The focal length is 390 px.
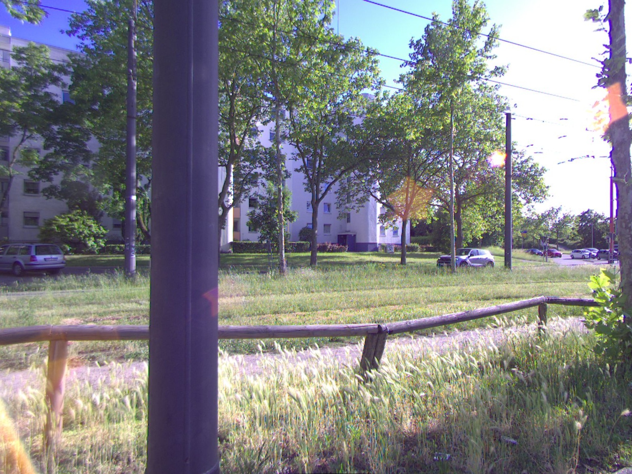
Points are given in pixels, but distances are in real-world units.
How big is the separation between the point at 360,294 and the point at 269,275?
570cm

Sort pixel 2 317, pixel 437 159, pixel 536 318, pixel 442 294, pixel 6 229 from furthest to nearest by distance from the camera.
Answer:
pixel 6 229
pixel 437 159
pixel 442 294
pixel 536 318
pixel 2 317

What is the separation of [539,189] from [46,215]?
43.5m

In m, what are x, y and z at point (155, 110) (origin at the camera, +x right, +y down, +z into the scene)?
(-0.73, -0.55, 1.82)

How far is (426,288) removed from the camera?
10791mm

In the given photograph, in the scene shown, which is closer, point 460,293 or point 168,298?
point 168,298

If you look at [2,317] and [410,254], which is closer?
[2,317]

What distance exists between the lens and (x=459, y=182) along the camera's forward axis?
37172mm

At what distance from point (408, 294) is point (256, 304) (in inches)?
158

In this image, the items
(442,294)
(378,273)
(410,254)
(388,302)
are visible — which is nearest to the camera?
(388,302)

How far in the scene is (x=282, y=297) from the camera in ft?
29.2

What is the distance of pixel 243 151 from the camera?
77.7 feet

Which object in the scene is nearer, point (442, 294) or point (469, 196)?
point (442, 294)

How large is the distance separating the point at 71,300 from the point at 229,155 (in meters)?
13.6

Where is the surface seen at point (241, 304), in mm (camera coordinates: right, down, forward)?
(-1551, 1370, 8265)

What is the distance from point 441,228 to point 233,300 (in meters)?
43.3

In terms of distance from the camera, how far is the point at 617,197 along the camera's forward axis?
4171mm

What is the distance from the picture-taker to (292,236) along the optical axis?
1980 inches

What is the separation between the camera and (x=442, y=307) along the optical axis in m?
8.22

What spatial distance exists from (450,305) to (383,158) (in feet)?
67.9

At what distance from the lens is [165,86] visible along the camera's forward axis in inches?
72.9

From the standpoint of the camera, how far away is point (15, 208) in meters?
35.8

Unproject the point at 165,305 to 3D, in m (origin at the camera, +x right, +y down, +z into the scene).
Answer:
(-2.96, 1.30, 7.86)
